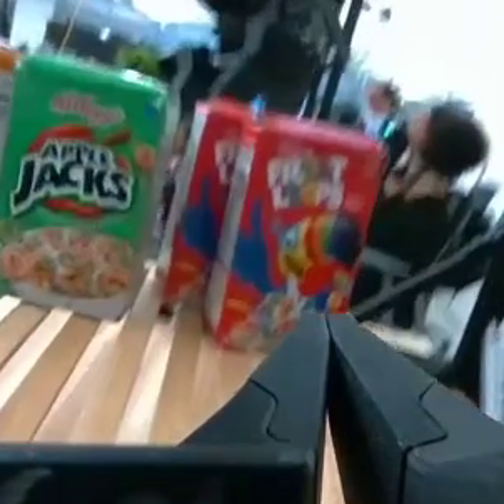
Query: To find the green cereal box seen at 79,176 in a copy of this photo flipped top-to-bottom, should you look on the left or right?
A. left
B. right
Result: A
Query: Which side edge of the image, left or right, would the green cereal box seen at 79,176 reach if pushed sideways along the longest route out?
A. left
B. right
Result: B
